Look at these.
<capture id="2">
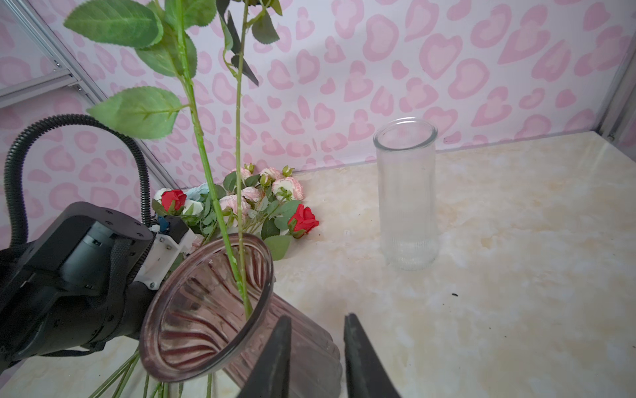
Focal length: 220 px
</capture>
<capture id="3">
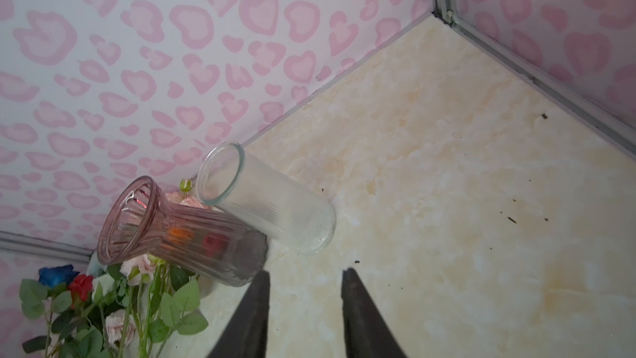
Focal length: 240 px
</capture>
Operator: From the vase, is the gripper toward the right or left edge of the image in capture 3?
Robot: right
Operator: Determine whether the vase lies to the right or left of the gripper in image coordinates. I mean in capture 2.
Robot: left
